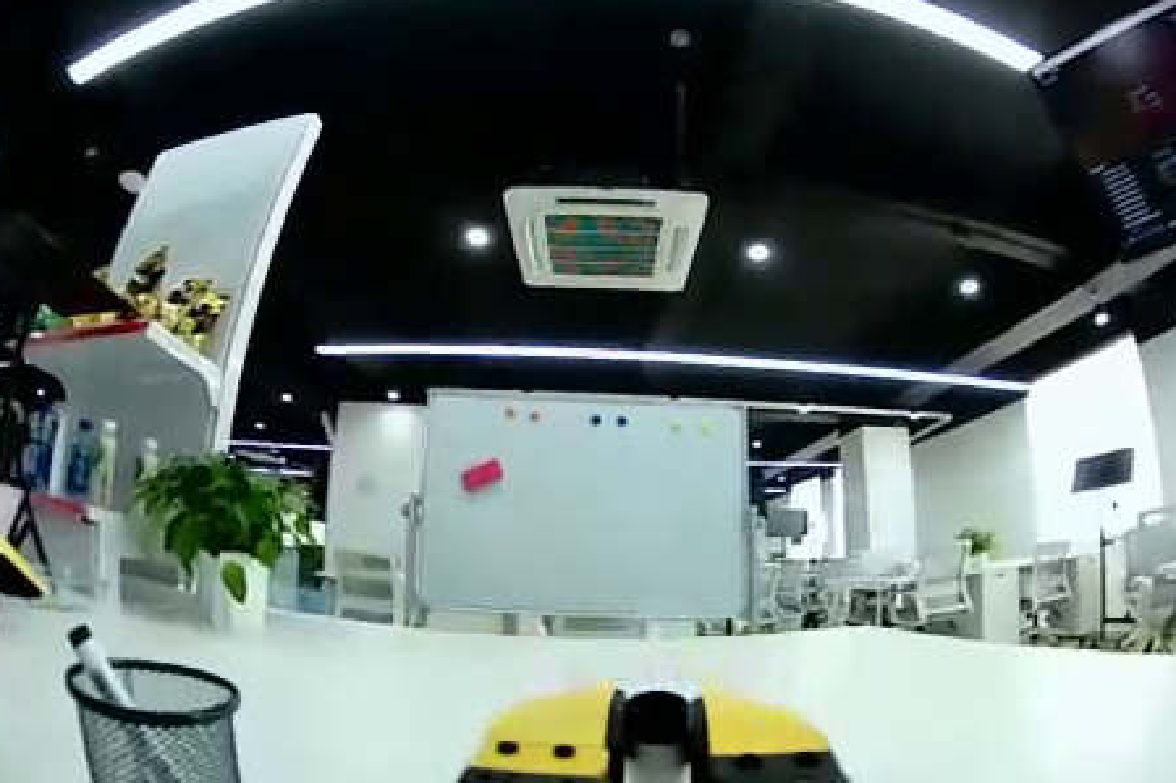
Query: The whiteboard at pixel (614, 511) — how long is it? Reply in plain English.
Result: Judging from the image, the whiteboard at pixel (614, 511) is about 86.4 cm long.
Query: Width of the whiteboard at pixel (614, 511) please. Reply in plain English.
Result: From the image, the width of the whiteboard at pixel (614, 511) is estimated at 57.7 cm.
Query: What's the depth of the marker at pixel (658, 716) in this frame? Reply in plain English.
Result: The estimated depth of the marker at pixel (658, 716) from the camera is 10.5 cm.
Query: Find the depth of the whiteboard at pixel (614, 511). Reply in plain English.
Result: Seen from the camera, the whiteboard at pixel (614, 511) lies at a depth of 142.4 cm.
